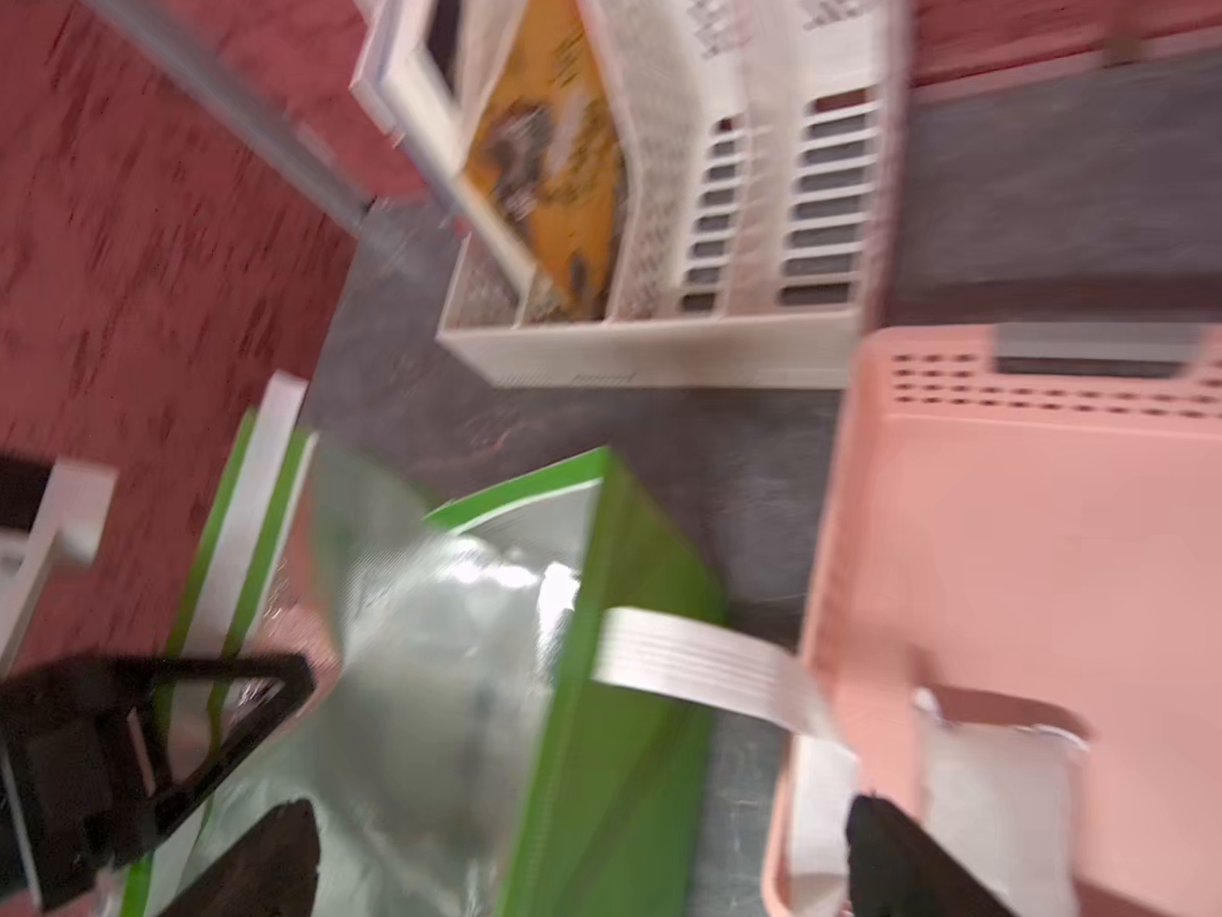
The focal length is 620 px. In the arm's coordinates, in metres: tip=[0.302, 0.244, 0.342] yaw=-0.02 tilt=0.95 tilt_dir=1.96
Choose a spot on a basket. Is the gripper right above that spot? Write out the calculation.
Basket: at (1129, 519)
Where the gripper would land: (842, 777)
Error right in the picture: about 0.164 m
Error up in the picture: about 0.125 m
Picture right, in the arm's axes = (cos(yaw), sin(yaw)) = (cos(-0.02), sin(-0.02)) = (1.000, -0.020)
Picture up, in the arm's axes = (-sin(yaw), cos(yaw)) = (0.020, 1.000)
Move = error right * picture right + error up * picture up = 0.164 * (1.000, -0.020) + 0.125 * (0.020, 1.000) = (0.167, 0.122) m
Target = tip + move = (0.302, 0.244) + (0.167, 0.122) = (0.469, 0.366) m
Length of the move = sqrt(0.167^2 + 0.122^2) = 0.207 m
Lined up (within 0.02 m)? 0.207 >= 0.02, so no
